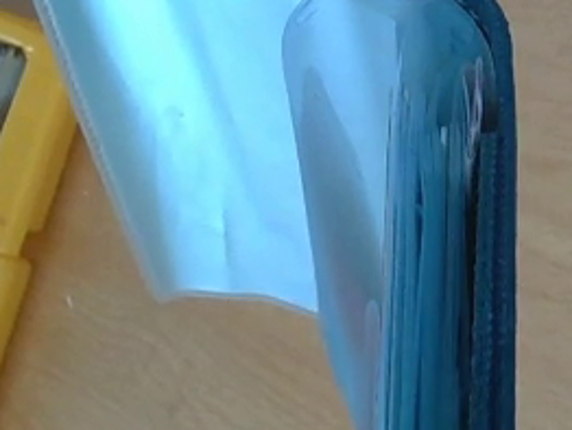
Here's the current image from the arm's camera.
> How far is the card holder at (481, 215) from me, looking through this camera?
7.4 cm
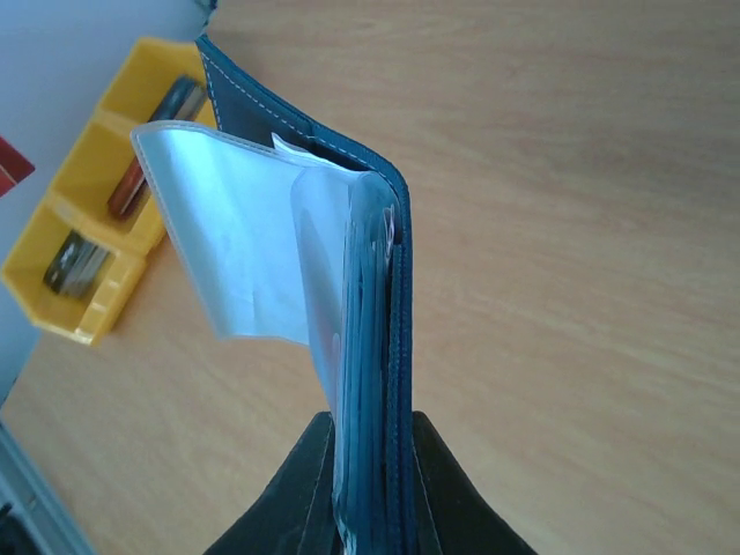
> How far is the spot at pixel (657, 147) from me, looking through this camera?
32.8 cm
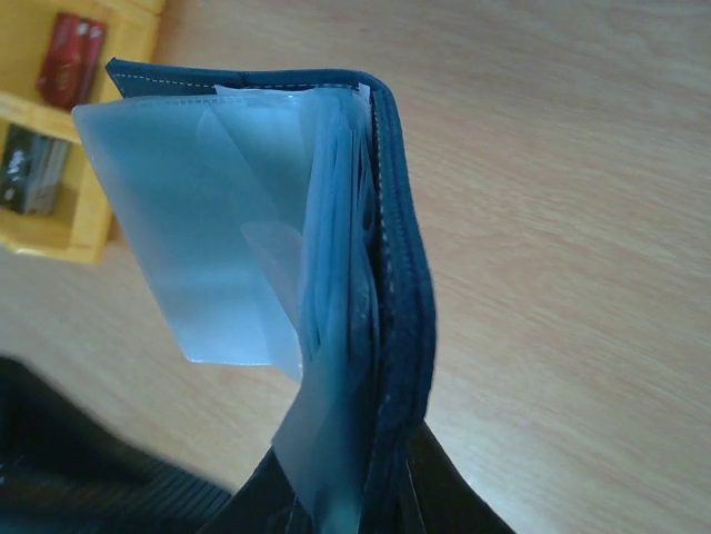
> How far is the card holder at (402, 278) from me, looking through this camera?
6.2 cm
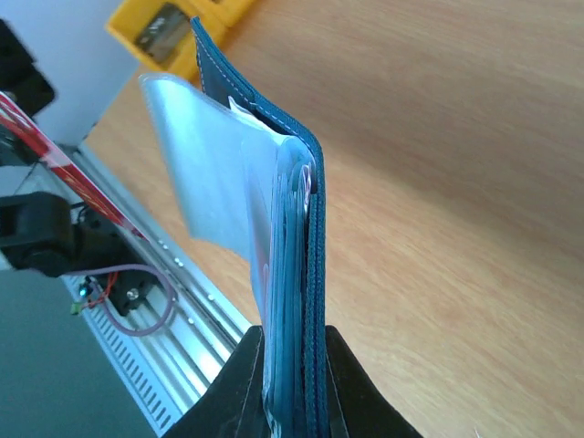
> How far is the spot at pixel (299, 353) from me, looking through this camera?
6.5 cm
